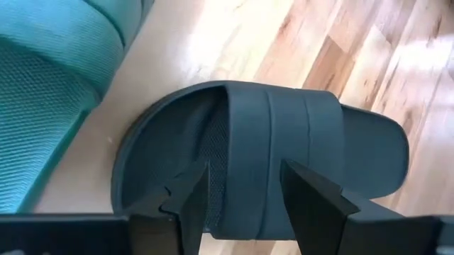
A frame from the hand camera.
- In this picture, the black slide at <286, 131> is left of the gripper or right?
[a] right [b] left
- [a] right
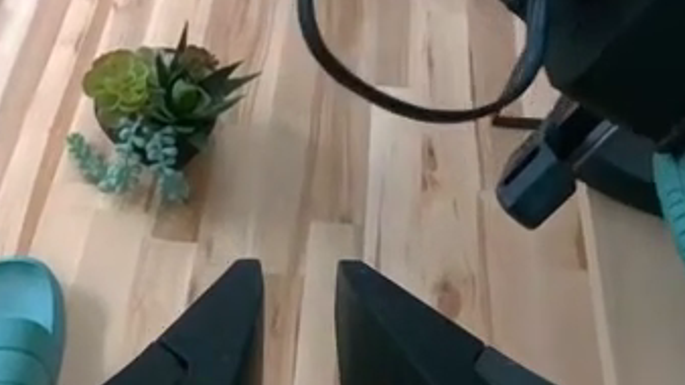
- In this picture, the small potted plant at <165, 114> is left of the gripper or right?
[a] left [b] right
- [a] left
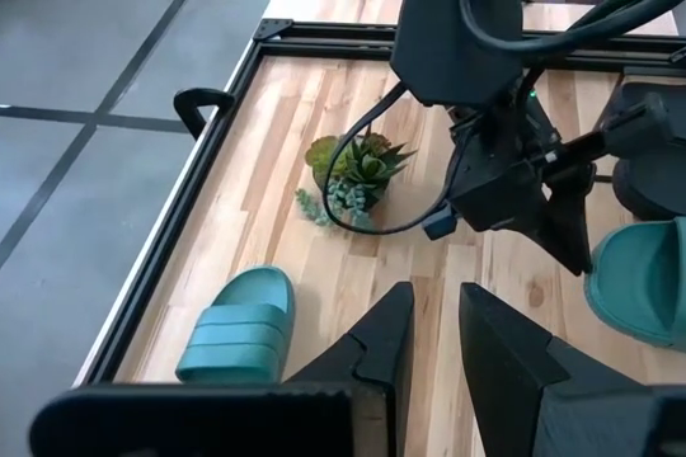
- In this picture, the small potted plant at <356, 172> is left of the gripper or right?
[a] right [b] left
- [b] left
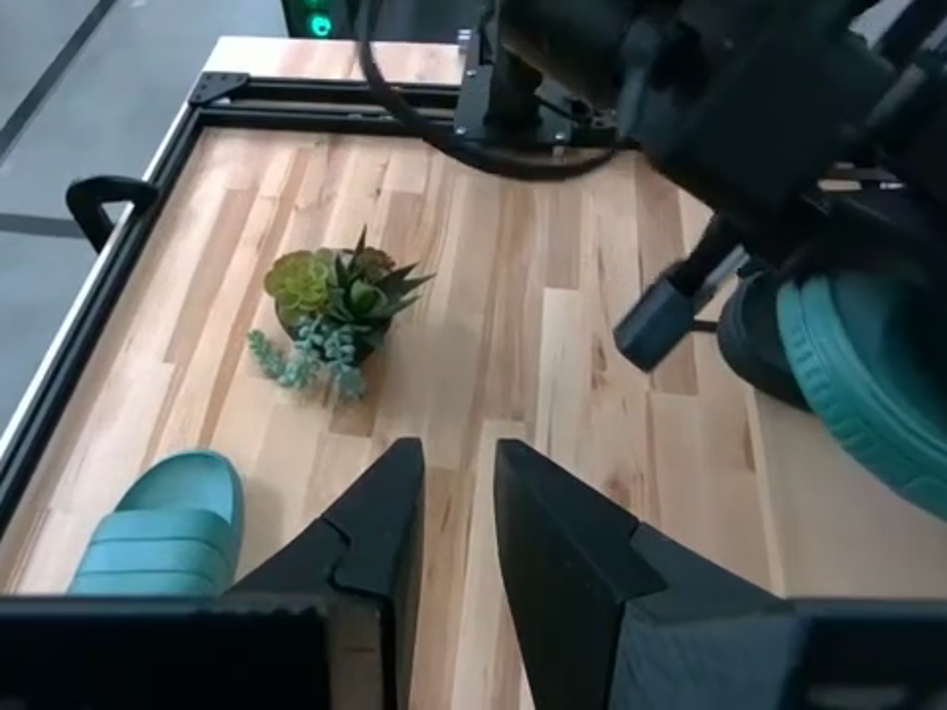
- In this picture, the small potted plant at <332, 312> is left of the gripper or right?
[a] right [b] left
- [b] left
